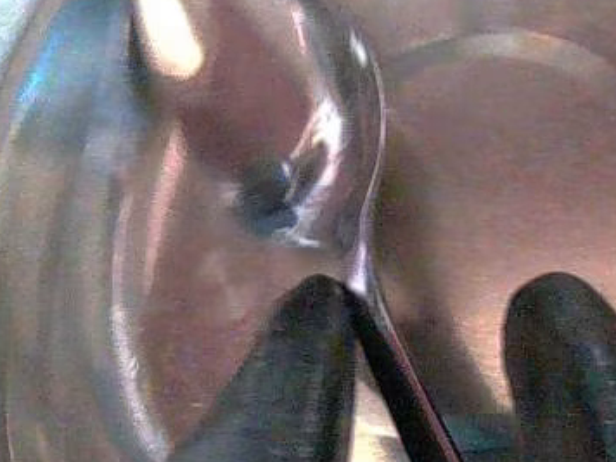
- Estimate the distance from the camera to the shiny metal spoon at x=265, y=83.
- The camera is 11.5 centimetres from the shiny metal spoon at x=265, y=83.
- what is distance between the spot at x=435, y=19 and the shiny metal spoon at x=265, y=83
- Estimated: 4.5 centimetres.
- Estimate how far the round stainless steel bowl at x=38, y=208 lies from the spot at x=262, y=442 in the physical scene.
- About 8.2 centimetres, straight-line.
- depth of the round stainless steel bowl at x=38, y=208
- That's 12.9 centimetres.
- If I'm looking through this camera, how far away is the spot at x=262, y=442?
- Roughly 6.4 centimetres from the viewpoint.
